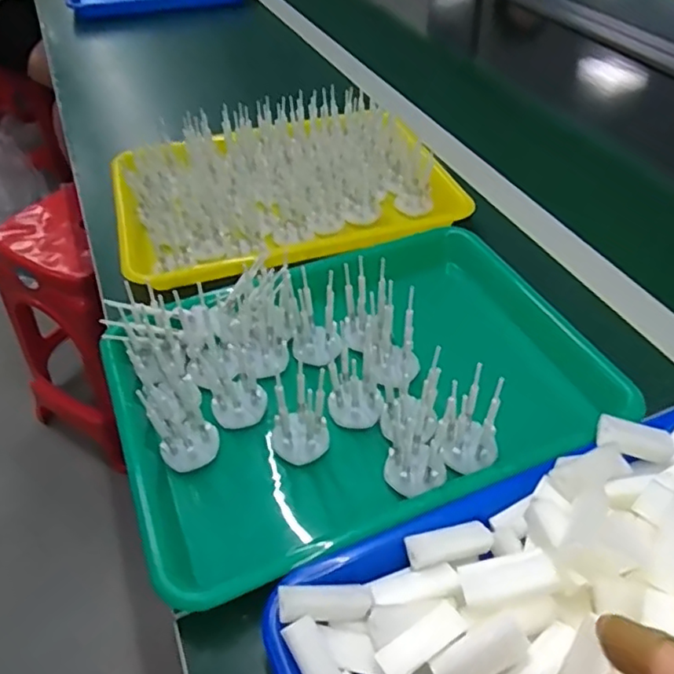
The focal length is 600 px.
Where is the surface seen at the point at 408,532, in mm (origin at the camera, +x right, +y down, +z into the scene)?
(41, 111, 342)

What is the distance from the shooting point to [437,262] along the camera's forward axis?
54.8 cm

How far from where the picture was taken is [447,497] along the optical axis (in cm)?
36.0

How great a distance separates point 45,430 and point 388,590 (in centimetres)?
117.2

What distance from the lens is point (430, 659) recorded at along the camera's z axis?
28.7cm

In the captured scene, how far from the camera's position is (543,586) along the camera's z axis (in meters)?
0.293

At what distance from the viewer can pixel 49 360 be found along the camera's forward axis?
1.277 m

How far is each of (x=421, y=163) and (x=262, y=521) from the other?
38.8 centimetres

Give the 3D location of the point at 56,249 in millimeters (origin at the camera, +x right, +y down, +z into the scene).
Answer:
(-466, -146, 1006)

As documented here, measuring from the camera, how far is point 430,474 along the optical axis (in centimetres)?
37.6

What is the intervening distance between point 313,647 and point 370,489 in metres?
0.120

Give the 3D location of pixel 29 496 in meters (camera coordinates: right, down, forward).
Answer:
(-0.613, 0.317, 1.204)

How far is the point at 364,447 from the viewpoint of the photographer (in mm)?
417

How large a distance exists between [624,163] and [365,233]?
1479 mm

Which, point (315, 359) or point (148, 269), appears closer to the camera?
point (315, 359)

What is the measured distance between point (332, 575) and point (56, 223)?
0.922 metres

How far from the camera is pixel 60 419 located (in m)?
1.259

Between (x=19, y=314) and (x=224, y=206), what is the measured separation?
0.716 metres

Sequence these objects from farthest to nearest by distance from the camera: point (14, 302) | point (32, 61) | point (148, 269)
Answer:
1. point (32, 61)
2. point (14, 302)
3. point (148, 269)

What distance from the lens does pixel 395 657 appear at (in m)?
0.291

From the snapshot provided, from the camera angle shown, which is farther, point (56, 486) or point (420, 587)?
point (56, 486)

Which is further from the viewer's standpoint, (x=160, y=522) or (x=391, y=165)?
(x=391, y=165)

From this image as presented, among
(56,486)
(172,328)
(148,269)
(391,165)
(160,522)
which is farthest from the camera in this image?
(56,486)
